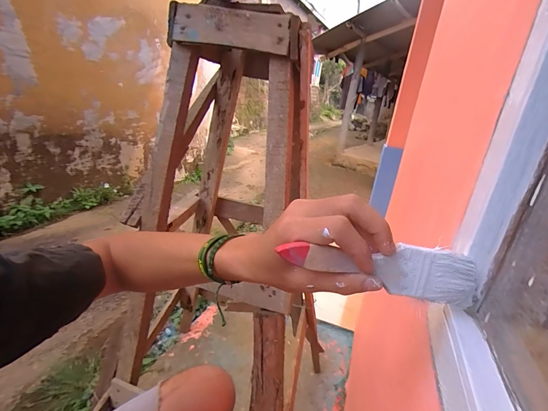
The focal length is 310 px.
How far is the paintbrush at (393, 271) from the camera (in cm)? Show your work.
Opposite edges: (274, 249), (477, 290)
Real size across the line of sight ~ 17.2 cm
Apparent size = sqrt((477 - 274)**2 + (290 - 249)**2) = 207 px
Depth = focal length * real size / apparent size = 310 * 17.2 / 207 = 25.8 cm
